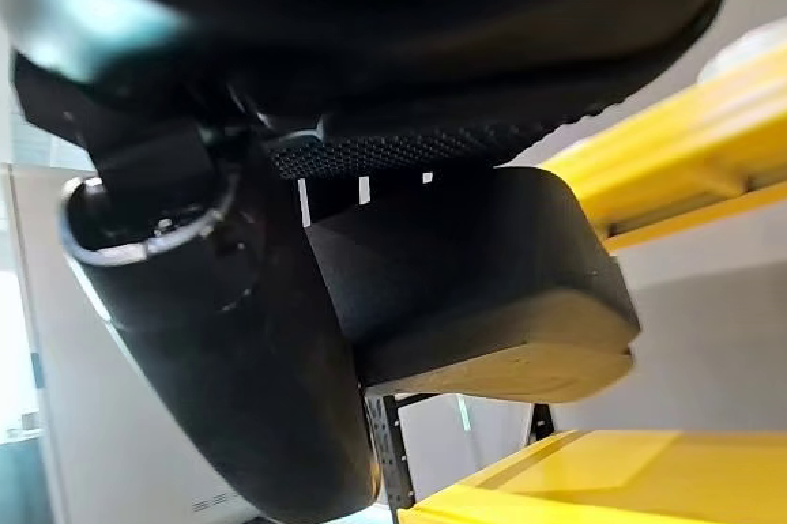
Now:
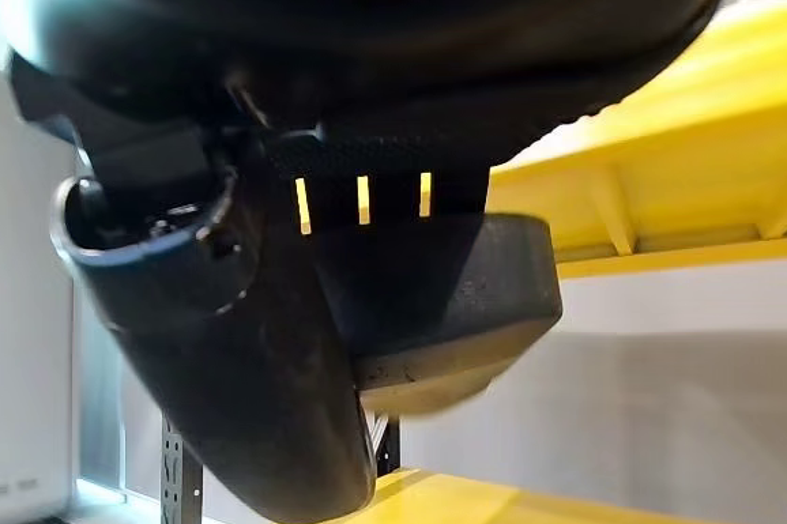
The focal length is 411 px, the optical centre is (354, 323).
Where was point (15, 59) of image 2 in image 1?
on the gripper
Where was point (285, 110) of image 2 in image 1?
on the gripper
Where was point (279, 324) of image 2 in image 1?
on the gripper
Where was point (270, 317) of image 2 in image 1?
on the gripper
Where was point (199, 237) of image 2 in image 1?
on the gripper
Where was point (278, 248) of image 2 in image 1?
on the gripper
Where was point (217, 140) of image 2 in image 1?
on the gripper
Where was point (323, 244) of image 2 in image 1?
moved
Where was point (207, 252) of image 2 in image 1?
on the gripper
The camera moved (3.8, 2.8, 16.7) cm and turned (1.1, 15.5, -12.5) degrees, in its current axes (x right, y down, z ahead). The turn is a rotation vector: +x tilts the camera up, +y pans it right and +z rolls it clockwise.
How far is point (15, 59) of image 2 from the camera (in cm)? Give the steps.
Match in image 1: it moves with the camera, so can't triangulate
Depth by eye ≈ 5.0 cm
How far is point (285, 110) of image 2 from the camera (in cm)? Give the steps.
Match in image 1: it moves with the camera, so can't triangulate
Depth by eye ≈ 5.8 cm
